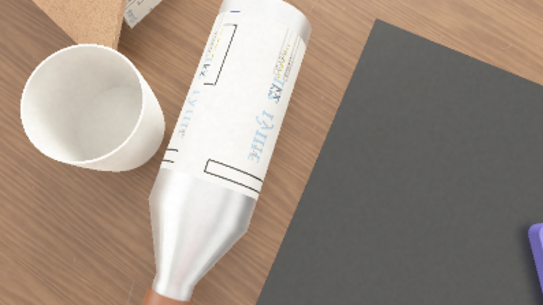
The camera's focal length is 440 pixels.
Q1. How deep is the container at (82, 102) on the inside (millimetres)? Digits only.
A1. 74

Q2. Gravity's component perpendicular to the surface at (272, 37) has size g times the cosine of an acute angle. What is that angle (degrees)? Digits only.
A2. 21

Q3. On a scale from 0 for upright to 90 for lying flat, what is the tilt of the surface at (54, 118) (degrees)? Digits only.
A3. 3

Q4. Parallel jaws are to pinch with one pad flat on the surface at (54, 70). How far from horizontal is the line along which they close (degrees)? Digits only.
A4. 1

